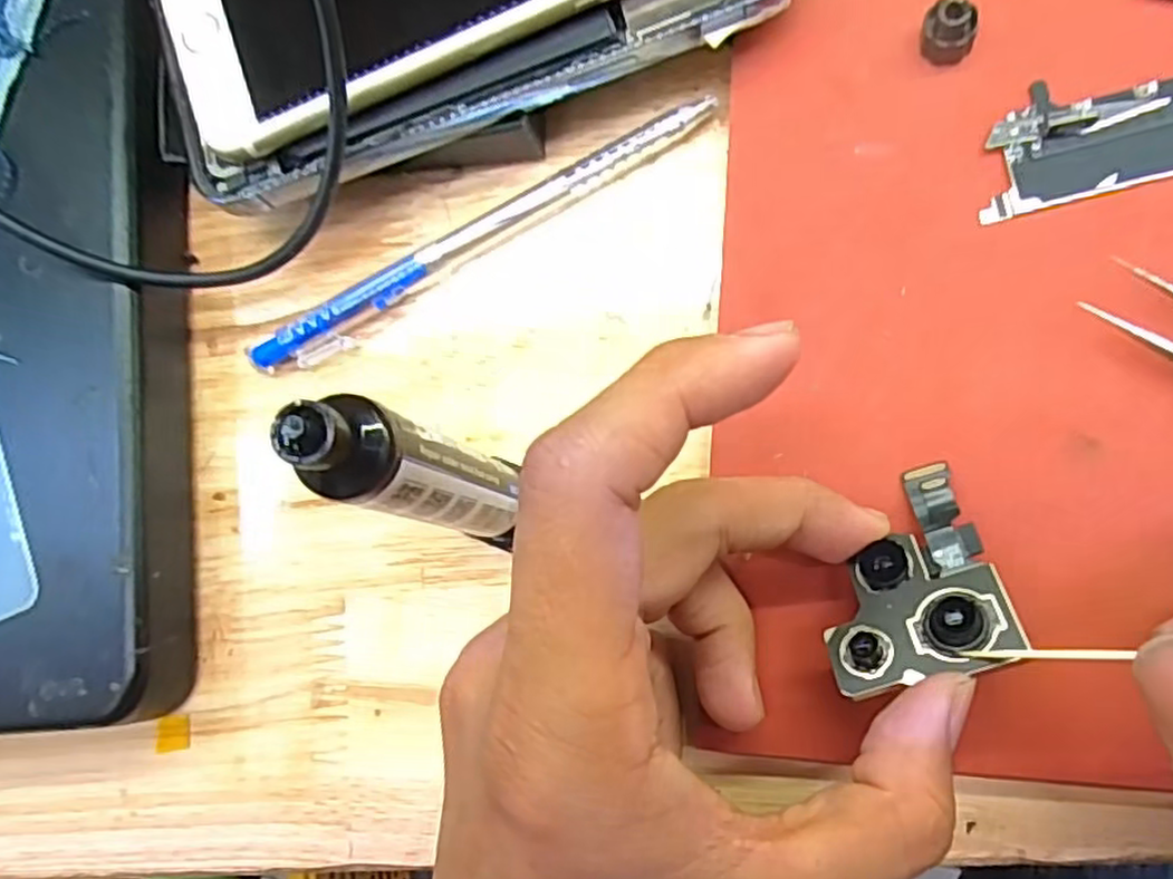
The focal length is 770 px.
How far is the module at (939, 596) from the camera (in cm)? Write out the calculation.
Opposite edges: (904, 472), (994, 668)
Physical size across the line of sight ≈ 4.8 cm
Size in the image = √((994 - 904)² + (668 - 472)²) = 216 px
Depth = focal length · physical size / size in the image = 770 · 4.8 / 216 = 17.1 cm
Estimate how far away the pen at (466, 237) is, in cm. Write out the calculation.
Opposite edges: (256, 367), (714, 95)
Physical size across the line of sight ≈ 14.1 cm
Size in the image = √((714 - 256)² + (367 - 95)²) = 533 px
Depth = focal length · physical size / size in the image = 770 · 14.1 / 533 = 20.4 cm
